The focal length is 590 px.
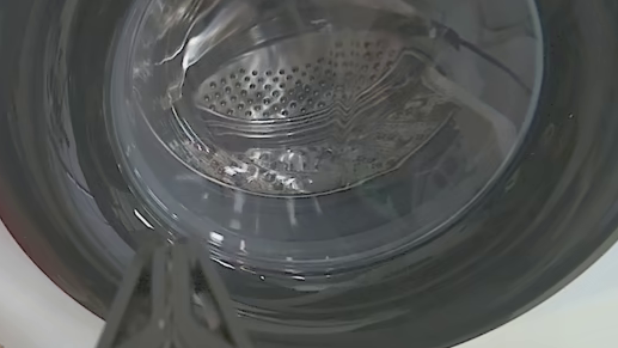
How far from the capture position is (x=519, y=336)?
3.828 feet

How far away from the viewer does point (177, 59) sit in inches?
15.69

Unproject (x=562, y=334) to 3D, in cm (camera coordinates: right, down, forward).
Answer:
(45.3, 29.6, 117.9)

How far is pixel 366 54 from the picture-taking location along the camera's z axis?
1.399ft

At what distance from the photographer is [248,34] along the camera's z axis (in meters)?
0.404

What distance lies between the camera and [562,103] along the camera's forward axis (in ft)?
1.408

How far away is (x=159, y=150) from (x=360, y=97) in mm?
154

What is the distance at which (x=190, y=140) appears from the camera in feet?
1.418

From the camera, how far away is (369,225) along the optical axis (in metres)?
0.486

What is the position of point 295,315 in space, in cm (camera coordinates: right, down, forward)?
(-1.2, 11.1, 46.0)

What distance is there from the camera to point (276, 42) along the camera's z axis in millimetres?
412

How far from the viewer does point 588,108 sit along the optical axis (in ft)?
1.396

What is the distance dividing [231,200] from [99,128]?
11.9 centimetres

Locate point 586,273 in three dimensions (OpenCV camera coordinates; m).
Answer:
(0.217, 0.080, 0.520)

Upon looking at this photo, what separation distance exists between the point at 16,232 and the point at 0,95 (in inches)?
4.40

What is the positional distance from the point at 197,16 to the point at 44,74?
0.110 metres

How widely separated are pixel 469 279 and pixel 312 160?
147mm

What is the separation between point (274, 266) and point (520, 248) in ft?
0.592
